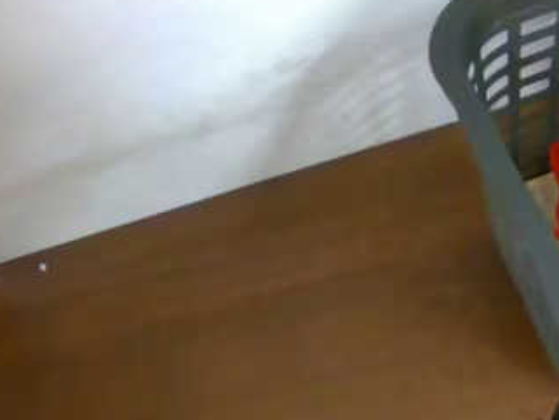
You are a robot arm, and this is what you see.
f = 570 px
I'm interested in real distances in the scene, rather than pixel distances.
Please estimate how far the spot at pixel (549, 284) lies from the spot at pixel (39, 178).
56.4 centimetres
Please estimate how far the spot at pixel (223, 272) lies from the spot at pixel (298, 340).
13.1 centimetres
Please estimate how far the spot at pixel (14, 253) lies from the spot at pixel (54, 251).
6.1 centimetres
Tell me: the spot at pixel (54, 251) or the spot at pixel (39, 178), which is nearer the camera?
the spot at pixel (39, 178)
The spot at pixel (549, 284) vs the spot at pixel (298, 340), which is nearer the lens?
the spot at pixel (549, 284)
